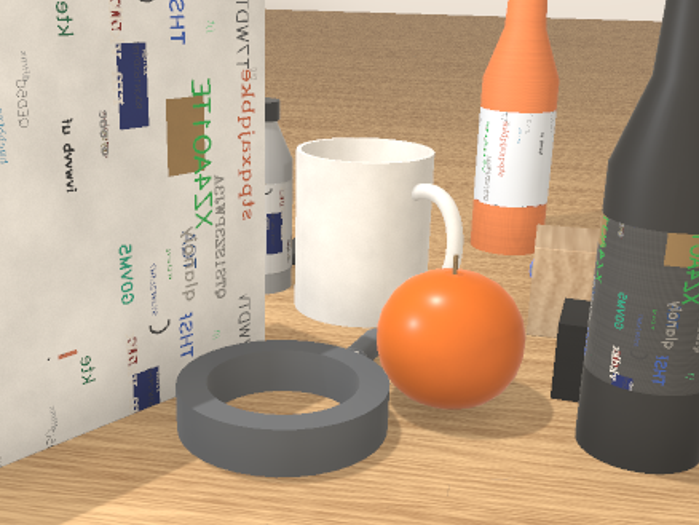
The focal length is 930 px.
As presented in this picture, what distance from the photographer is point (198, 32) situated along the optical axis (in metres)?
0.451

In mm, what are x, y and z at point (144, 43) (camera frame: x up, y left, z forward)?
(100, 94, 428)

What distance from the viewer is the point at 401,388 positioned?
0.476m

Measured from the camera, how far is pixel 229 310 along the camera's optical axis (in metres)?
0.508

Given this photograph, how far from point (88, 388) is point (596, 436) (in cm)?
24.4

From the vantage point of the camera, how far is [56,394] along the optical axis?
0.431 metres

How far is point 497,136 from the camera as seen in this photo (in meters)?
0.739

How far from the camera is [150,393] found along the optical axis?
47.7cm

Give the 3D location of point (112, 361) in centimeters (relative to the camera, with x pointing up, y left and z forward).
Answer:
(-4.9, 11.6, 45.3)

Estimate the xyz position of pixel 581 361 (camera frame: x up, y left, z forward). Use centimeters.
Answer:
(-5.2, -12.3, 49.5)

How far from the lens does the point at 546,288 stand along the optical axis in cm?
58.2

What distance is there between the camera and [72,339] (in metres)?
0.432

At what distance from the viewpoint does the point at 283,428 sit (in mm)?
411
